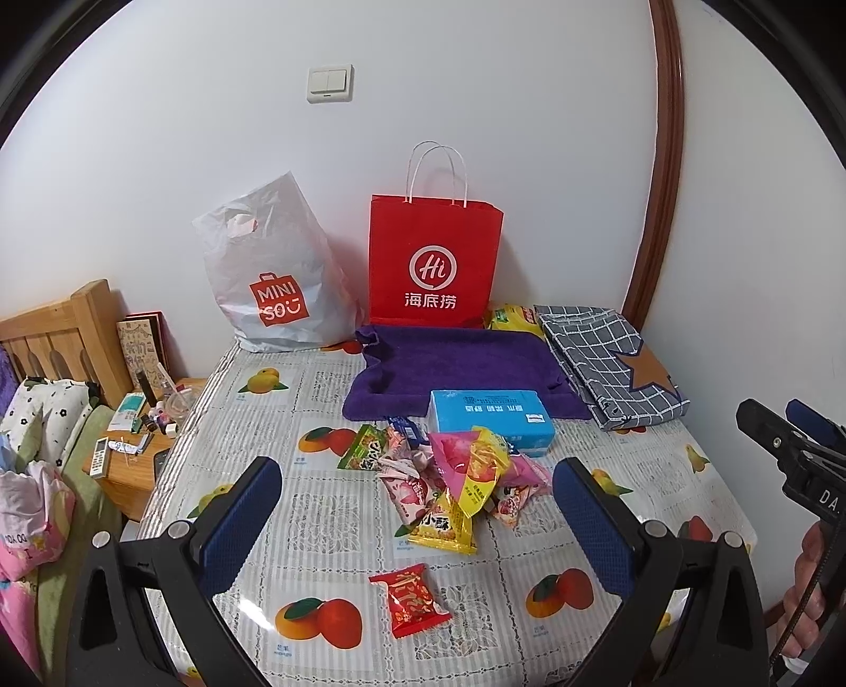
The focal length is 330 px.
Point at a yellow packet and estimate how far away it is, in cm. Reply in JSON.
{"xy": [444, 528], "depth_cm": 29.7}
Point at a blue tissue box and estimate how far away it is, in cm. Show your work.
Pixel: (518, 416)
Edges: (430, 397), (554, 429)
Size in pixels = √((554 − 430)² + (429 − 397)²) = 128 px
True size ≈ 16.8 cm
Distance from the camera = focal length × true size ÷ size in pixels = 330 × 16.8 ÷ 128 = 43.3 cm
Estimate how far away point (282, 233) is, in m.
0.428
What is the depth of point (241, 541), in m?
0.073
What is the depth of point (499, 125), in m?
0.513
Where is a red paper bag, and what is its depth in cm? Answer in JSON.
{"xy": [433, 249], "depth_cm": 54.1}
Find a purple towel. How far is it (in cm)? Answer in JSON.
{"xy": [410, 361], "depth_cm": 58.2}
